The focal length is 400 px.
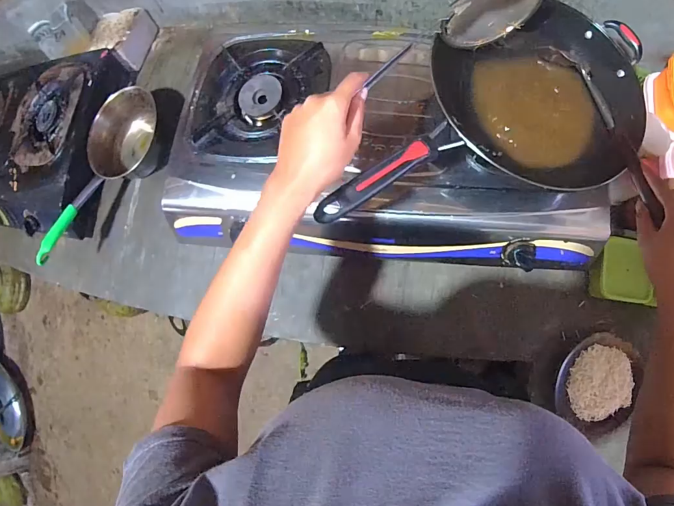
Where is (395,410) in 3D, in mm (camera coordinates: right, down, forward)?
(33, 100, 238)

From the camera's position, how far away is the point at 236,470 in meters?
0.198

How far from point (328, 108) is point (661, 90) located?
0.641 meters

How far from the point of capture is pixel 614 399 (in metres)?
0.542

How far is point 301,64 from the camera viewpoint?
59.5 centimetres

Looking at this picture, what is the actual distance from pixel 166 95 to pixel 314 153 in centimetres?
60.4

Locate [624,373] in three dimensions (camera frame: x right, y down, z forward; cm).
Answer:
(48.7, 22.5, 54.4)

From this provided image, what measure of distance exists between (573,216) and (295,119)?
0.431m

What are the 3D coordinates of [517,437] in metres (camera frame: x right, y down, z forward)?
(0.107, 0.119, 0.214)

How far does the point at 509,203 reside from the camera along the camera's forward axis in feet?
1.826

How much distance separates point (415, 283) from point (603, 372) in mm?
366

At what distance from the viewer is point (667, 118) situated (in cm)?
50.6

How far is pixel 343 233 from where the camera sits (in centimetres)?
58.3

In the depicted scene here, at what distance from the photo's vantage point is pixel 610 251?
53.5 centimetres

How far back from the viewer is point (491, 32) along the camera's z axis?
46.5 centimetres

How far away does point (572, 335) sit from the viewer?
59.9 centimetres
